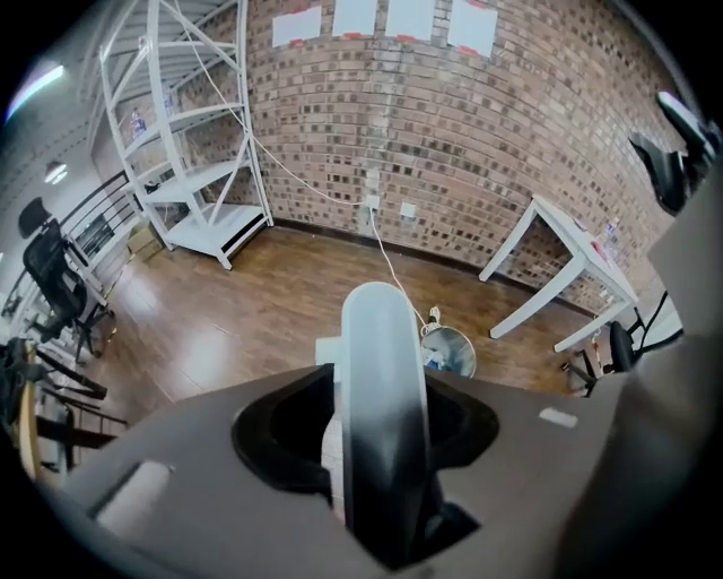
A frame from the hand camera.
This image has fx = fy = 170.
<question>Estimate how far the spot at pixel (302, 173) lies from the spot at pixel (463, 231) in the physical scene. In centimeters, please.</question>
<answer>119.6 centimeters</answer>
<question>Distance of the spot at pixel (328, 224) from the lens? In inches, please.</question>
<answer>52.0 inches</answer>
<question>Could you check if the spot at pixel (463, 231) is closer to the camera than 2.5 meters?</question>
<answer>yes</answer>
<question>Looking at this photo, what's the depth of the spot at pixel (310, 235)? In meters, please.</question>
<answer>1.385 meters</answer>
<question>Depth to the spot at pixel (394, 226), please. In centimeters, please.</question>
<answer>119.6 centimeters</answer>
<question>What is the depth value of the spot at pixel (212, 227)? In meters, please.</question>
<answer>1.068 meters</answer>
